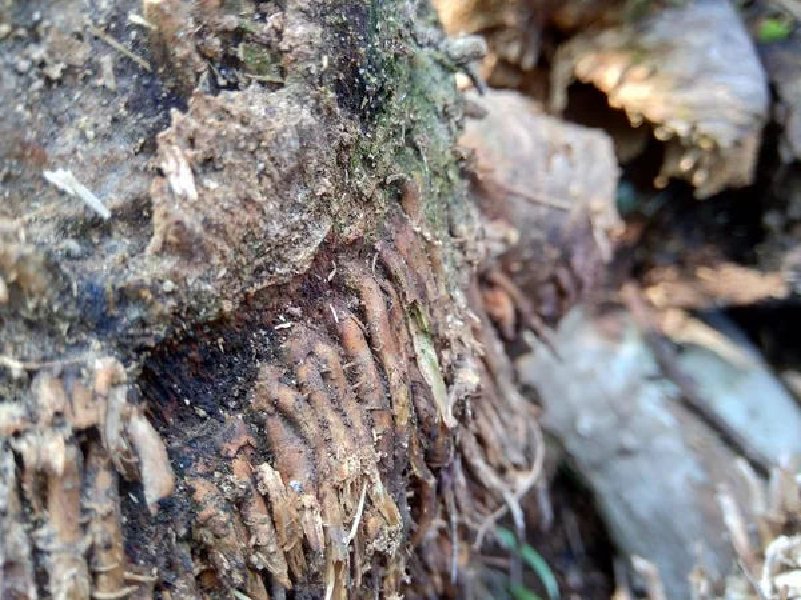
If you measured the broken wood chunk at (151, 460) with a tape, what would you get along its longest side (cm)? Format: JSON -> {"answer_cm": 3.0}
What is the length of the dry grass blade at (76, 190) at its widest or tallest, whichever is longer (cm)? Format: JSON -> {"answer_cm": 2.4}
How far from the camera would you say the dry grass blade at (76, 190) is (cm)? Format: JSON -> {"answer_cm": 31.3}
